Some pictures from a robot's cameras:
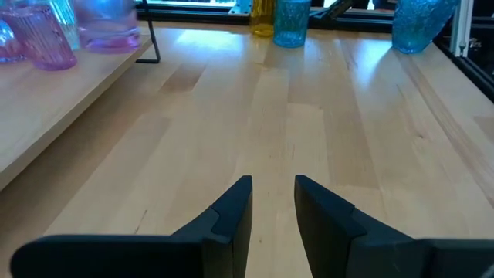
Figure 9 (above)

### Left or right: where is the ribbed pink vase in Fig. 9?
left

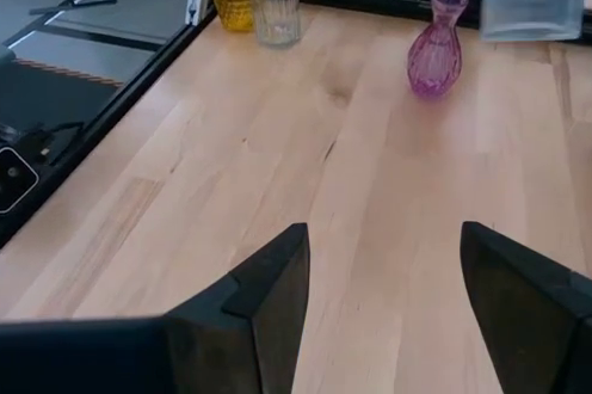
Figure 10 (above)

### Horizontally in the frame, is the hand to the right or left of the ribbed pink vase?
left

